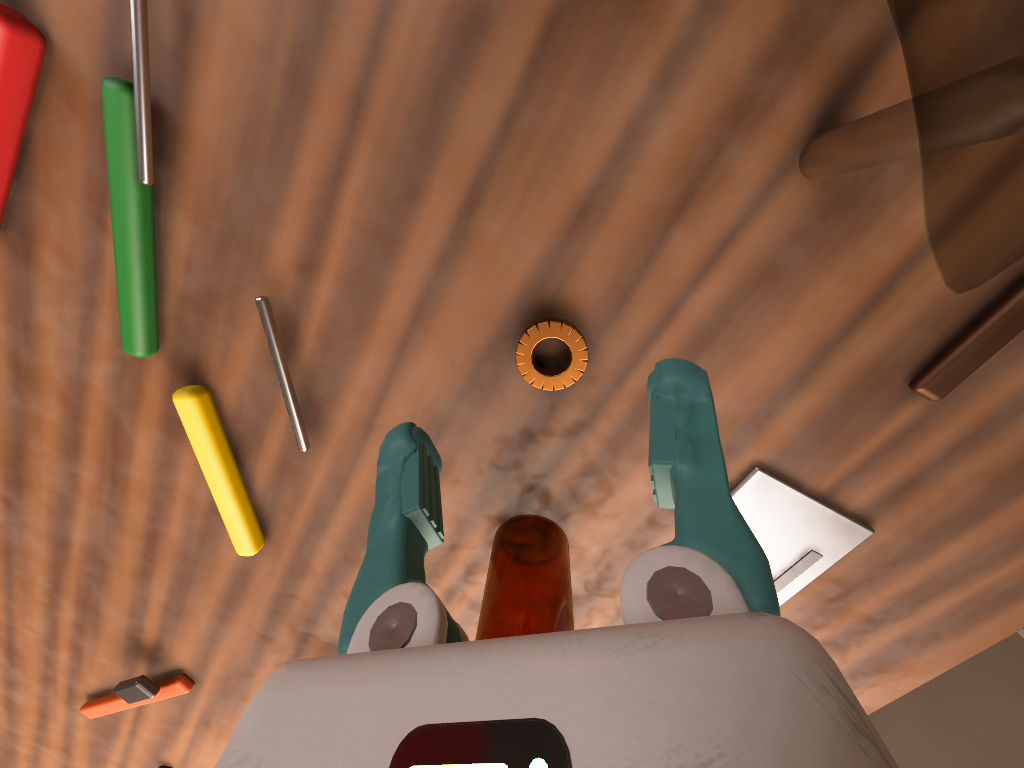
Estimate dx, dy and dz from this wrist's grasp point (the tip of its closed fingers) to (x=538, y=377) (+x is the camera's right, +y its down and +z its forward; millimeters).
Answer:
(12, -16, 141)

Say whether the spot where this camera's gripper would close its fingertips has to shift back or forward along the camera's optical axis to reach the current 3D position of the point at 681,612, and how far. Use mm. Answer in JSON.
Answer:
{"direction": "back", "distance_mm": 69}

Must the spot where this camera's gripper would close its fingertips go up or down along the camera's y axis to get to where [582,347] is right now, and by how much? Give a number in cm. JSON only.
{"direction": "up", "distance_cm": 3.7}

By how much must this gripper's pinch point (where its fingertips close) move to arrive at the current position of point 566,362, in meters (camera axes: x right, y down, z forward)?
(0.033, -0.028, 0.149)

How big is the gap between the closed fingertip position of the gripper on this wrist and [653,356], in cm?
17.4

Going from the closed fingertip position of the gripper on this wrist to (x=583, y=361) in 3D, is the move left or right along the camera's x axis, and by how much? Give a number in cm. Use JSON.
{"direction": "right", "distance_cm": 4.3}

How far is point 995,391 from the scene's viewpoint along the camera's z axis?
0.819 feet

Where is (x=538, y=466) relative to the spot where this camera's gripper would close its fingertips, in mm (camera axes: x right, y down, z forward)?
(15, 59, 186)

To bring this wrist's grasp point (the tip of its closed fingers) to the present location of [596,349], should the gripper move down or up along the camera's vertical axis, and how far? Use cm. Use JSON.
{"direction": "up", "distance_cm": 3.7}

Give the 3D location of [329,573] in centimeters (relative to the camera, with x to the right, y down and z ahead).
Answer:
(-19.4, 20.2, 38.3)

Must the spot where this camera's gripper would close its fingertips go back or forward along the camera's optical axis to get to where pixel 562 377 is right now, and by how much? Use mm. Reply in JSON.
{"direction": "forward", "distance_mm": 139}

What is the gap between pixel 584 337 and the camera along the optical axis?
10.36 inches

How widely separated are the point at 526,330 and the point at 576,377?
50 millimetres

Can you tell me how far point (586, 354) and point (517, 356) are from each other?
0.160ft

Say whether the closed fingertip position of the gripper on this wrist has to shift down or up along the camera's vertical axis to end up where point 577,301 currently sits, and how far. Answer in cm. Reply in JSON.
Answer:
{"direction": "up", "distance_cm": 7.0}

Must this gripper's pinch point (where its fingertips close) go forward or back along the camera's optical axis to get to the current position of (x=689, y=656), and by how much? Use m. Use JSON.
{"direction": "back", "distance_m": 0.085}

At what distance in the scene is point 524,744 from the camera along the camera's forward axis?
0.035 metres

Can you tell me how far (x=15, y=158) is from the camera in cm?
25.0

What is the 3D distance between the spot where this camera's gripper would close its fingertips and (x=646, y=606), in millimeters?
71

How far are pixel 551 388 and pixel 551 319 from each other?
0.166 feet
